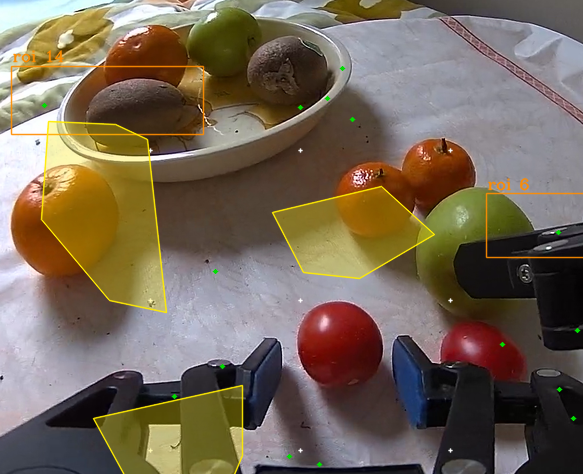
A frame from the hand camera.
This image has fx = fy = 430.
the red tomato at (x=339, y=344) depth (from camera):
13.8 centimetres.
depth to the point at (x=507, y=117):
27.6 centimetres.
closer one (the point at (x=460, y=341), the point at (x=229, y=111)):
The point at (x=460, y=341).
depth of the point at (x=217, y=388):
9.4 centimetres.
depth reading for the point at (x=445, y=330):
17.1 centimetres.
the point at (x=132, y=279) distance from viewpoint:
20.0 centimetres.
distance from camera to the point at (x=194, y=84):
31.1 centimetres.
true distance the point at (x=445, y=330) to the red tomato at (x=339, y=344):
6.0 centimetres.
